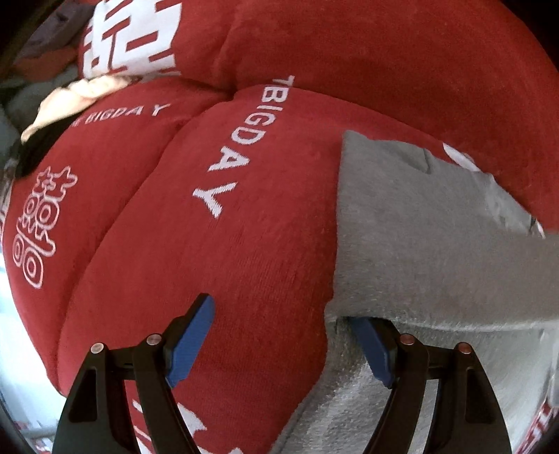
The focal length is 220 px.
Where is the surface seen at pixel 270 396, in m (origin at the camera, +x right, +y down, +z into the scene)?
(-0.005, 0.094, 0.102)

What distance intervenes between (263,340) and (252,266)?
0.048m

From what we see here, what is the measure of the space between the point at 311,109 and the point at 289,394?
26.6cm

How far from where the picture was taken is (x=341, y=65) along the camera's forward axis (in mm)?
175

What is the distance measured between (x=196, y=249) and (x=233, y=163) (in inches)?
3.33

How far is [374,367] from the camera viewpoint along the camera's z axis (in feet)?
0.232

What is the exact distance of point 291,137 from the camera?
7.67 inches

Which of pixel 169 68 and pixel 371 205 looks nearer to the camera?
pixel 371 205

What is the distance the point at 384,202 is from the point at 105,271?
0.780ft

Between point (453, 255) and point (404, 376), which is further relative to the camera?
point (453, 255)

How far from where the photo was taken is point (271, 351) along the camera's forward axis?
0.114m

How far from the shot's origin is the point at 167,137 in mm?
234

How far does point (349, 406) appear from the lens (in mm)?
90

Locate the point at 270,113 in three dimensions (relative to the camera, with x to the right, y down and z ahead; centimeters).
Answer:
(-0.9, -14.2, 21.8)

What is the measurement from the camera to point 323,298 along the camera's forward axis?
0.127m

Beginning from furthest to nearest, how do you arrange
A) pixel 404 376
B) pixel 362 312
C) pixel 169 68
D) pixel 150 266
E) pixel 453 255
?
pixel 169 68, pixel 150 266, pixel 453 255, pixel 362 312, pixel 404 376

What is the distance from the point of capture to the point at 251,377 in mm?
108

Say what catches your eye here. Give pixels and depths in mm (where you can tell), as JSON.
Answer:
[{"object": "cream cloth", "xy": [80, 94]}, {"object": "grey fleece garment", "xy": [419, 238], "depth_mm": 122}]
